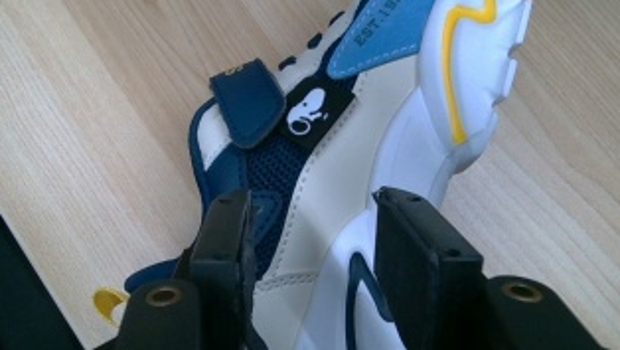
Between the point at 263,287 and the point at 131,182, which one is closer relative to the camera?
the point at 263,287

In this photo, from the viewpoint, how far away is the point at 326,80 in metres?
0.140

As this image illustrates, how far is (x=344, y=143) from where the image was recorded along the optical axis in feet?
0.440

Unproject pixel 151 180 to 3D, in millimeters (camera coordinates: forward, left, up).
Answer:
(205, 78, -3)

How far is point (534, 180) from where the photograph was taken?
219 mm

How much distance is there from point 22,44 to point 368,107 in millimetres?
190

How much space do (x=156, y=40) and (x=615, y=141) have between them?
23.8cm

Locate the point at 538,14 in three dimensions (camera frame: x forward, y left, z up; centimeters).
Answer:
(23.7, -11.9, 8.4)

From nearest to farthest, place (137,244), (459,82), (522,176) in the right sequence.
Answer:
1. (459,82)
2. (137,244)
3. (522,176)

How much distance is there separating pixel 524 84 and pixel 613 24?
5.9 cm

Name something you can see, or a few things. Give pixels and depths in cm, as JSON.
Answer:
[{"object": "navy strap", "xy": [249, 103], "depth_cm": 14.1}]

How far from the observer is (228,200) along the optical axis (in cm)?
9.3

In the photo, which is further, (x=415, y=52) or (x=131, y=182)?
(x=131, y=182)

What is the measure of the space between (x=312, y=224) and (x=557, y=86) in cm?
17.0

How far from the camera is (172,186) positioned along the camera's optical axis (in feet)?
0.673

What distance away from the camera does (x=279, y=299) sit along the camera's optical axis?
130mm

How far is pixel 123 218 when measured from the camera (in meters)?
0.200

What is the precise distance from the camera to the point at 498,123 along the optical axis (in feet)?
0.734
